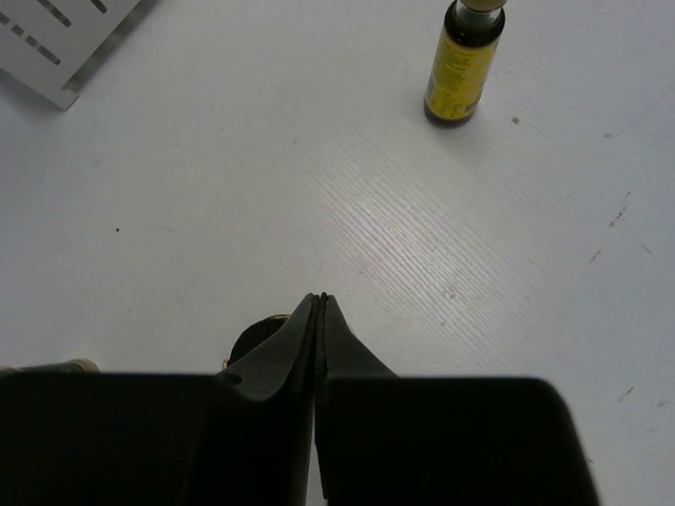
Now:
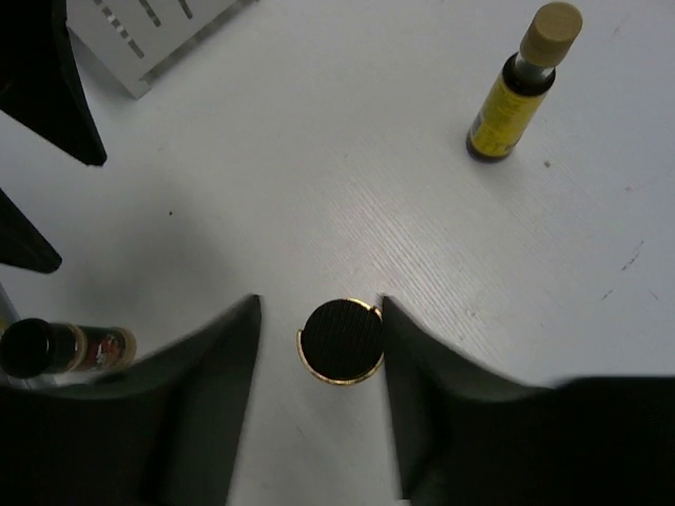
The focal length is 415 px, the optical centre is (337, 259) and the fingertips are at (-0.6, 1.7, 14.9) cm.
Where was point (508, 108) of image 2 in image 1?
[458, 63]
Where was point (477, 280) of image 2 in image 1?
[452, 259]
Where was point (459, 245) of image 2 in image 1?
[429, 222]
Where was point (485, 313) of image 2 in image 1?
[465, 293]
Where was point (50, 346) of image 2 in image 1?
out of view
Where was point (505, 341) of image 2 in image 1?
[490, 321]
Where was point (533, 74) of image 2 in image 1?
[478, 20]
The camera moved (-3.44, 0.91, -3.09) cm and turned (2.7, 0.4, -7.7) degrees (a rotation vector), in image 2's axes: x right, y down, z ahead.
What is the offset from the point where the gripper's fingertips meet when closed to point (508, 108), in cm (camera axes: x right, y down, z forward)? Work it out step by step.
Same point in image 1: (458, 63)
Lens distortion: small
Without the rotation = (458, 63) rotated by (-2.7, -0.4, 7.7) degrees = (476, 104)
Disparity in x = 476 − 508 = -32 px
Pixels from centre = 476 − 337 = 139 px
Depth = (focal length × move right − pixels from centre × move ahead) ÷ disparity = (415 × (-3.44) − 139 × (-3.09)) ÷ (-32) = (-1427.6 − (-429.51)) ÷ (-32) = -998.09 ÷ (-32) = 31.2 cm
Right of the camera ≈ 13.0 cm
Down from the camera ≈ -11.5 cm
Offset = (right, down, depth) − fingertips = (13.0, -11.5, 31.2) − (-0.6, 1.7, 14.9) = (13.6, -13.2, 16.3) cm
Between the fingers? no
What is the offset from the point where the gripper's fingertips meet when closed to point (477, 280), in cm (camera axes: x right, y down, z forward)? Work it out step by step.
Same point in image 1: (452, 259)
Lens distortion: small
Without the rotation = (452, 259) rotated by (-2.7, -0.4, 7.7) degrees = (447, 294)
Disparity in x = 447 − 477 = -30 px
Pixels from centre = 447 − 337 = 110 px
Depth = (focal length × move right − pixels from centre × move ahead) ÷ disparity = (415 × (-3.44) − 110 × (-3.09)) ÷ (-30) = (-1427.6 − (-339.9)) ÷ (-30) = -1087.7 ÷ (-30) = 36.3 cm
Right of the camera = (x − centre x) × depth ÷ focal length = (477 − 337) × 36.3 ÷ 415 = 12.2 cm
Down from the camera = (y − centre y) × depth ÷ focal length = (280 − 259) × 36.3 ÷ 415 = 1.8 cm
Offset = (right, down, depth) − fingertips = (12.2, 1.8, 36.3) − (-0.6, 1.7, 14.9) = (12.8, 0.1, 21.4) cm
Between the fingers? no
